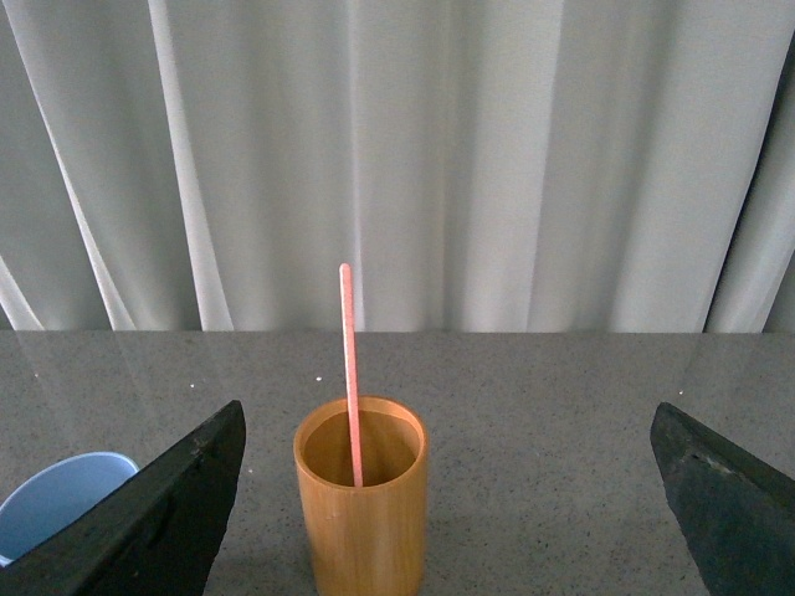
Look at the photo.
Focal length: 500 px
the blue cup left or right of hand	Left.
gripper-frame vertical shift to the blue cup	7.7 inches down.
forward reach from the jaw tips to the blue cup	5.3 inches.
